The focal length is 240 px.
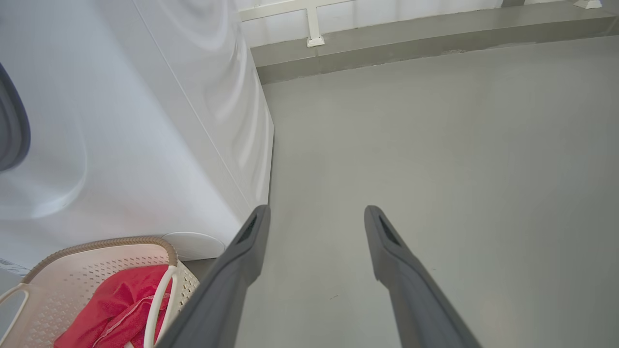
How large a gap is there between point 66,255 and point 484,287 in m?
0.707

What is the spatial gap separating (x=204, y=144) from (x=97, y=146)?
10.9 centimetres

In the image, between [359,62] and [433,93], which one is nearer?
[433,93]

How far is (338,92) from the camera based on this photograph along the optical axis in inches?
33.62

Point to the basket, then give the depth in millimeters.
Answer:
(72, 280), 419 millimeters

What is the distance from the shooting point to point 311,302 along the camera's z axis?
41.3cm

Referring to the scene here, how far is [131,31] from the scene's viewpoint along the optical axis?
191 mm

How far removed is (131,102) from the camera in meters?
0.215

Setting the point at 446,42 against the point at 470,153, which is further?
the point at 446,42

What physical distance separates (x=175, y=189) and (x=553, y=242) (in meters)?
0.627

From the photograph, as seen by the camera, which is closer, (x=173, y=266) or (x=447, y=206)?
(x=173, y=266)

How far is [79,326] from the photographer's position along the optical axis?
1.140 feet

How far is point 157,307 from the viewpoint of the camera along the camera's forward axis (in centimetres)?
29.5

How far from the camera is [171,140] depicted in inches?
9.79

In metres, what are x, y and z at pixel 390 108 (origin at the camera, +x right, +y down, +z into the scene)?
(0.253, -0.273, 0.743)

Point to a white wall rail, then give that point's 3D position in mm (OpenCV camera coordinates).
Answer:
(314, 29), at (21, -671, 949)

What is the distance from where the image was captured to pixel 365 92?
828 millimetres

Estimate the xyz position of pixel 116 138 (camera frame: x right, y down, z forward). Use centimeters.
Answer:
(-20.2, -5.8, 24.4)

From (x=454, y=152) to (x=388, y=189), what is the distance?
0.203 m
